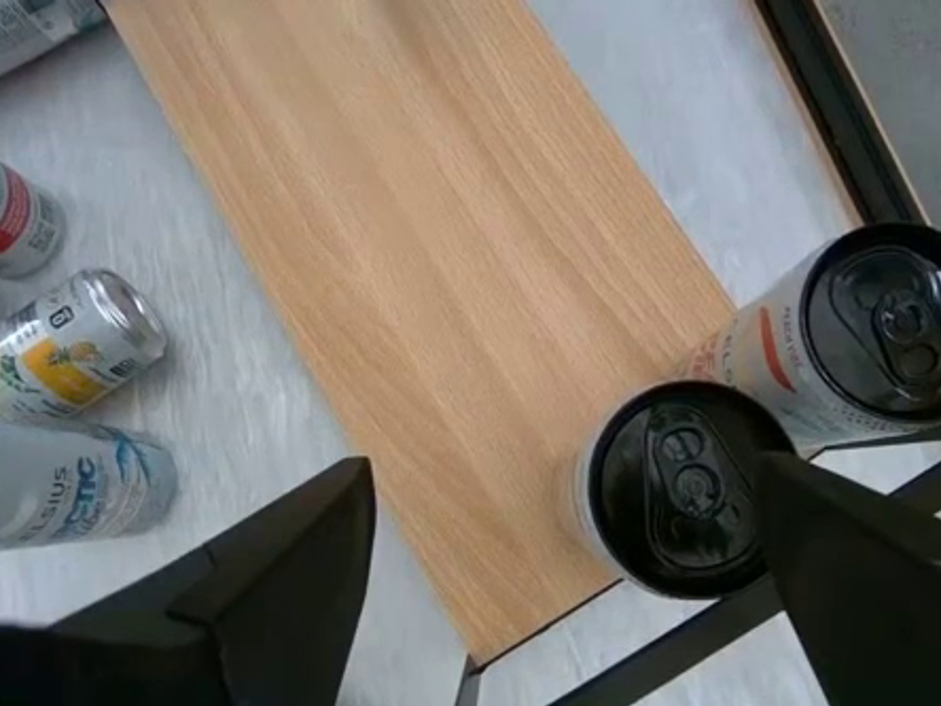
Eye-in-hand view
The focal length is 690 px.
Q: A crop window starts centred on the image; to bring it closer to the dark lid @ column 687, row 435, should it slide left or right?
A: Right.
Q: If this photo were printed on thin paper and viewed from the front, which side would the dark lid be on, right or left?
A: Right.
